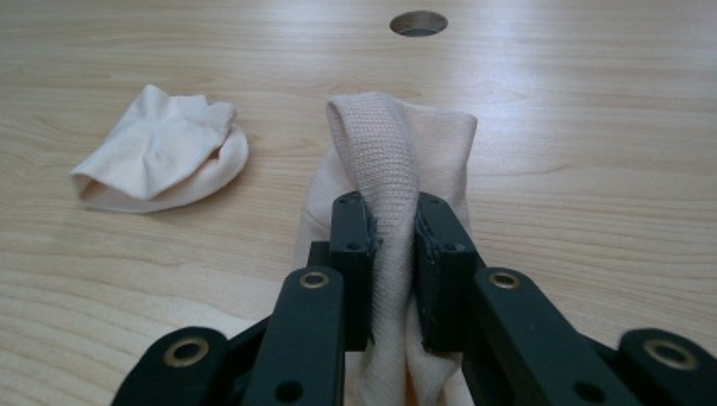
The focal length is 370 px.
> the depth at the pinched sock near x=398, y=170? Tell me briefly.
Looks like 105 millimetres.
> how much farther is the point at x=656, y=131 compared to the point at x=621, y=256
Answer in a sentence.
It's 47 millimetres deeper.
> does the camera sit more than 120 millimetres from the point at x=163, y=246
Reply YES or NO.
YES
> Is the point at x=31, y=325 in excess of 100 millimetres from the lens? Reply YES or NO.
YES
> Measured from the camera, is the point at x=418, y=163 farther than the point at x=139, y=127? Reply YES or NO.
NO
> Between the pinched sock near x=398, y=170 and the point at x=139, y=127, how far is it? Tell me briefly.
Just about 184 millimetres.
